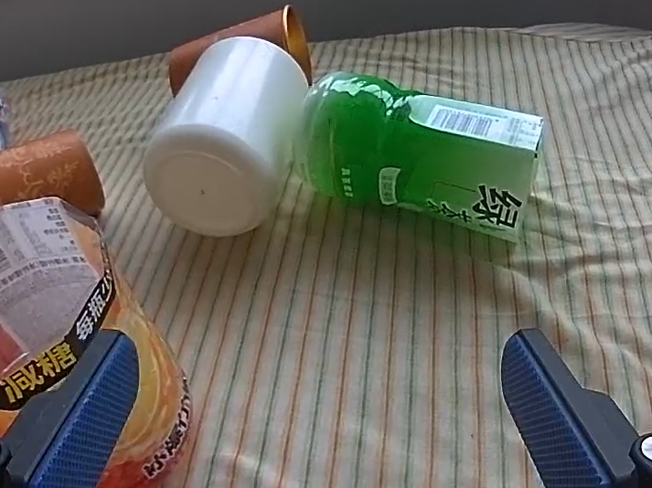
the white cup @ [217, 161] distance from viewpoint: 0.255 metres
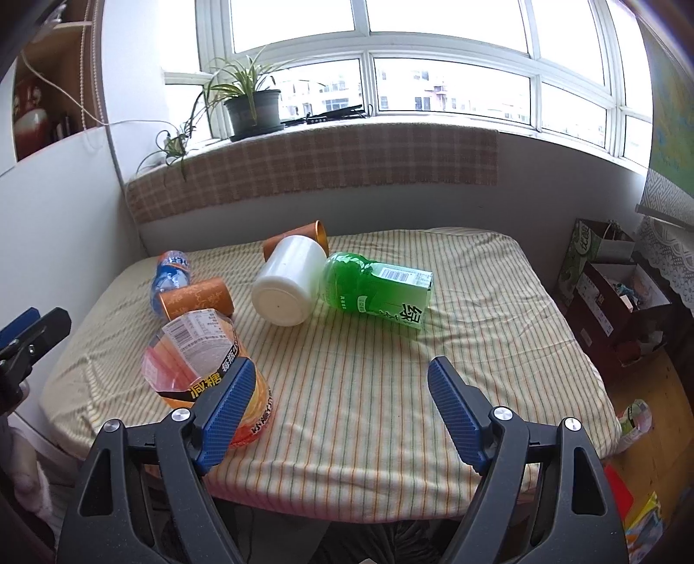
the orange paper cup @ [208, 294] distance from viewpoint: 0.290 metres
